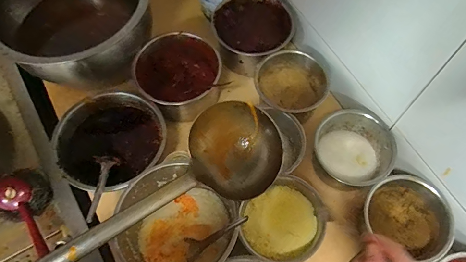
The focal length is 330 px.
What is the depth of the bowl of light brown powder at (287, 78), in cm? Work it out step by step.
Edge pixels: (254, 82), (328, 82)
True span ≈ 14.3 cm
Span in the image = 328 - 254 = 74 px
Depth = focal length · true span / span in the image = 330 · 14.3 / 74 = 63.8 cm
